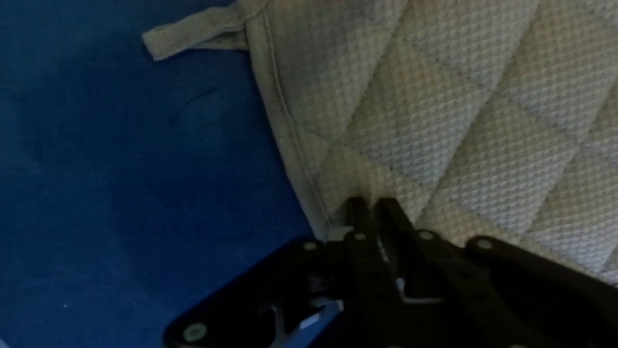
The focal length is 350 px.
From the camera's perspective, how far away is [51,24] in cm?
14.8

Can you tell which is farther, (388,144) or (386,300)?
(388,144)

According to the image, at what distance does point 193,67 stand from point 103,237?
0.091 metres

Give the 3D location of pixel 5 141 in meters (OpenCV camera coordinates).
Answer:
(-0.133, -0.015, 0.154)

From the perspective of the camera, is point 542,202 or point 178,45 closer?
point 178,45

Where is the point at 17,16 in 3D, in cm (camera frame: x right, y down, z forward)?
(-12.0, -6.6, 14.5)

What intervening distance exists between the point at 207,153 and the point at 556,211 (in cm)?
17.3

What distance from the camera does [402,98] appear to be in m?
0.159

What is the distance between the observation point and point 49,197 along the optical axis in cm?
16.2

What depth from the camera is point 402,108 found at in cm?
15.9

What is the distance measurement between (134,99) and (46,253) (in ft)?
0.277

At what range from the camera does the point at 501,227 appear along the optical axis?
175mm

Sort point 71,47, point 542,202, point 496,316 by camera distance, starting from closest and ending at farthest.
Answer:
point 496,316 < point 71,47 < point 542,202

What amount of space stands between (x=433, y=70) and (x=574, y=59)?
0.215 feet

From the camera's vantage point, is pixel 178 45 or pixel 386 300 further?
pixel 178 45

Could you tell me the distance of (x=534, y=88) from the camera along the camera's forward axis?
0.535 ft

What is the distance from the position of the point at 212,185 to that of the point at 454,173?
0.116 metres

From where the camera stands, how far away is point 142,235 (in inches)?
6.78

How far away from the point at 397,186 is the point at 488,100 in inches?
2.25

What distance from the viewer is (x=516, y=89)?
16.3 cm

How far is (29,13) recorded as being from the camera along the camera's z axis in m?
0.146

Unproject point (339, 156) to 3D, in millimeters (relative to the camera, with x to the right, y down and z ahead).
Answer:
(13, -9, 165)

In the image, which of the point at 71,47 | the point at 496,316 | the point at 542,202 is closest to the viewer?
the point at 496,316
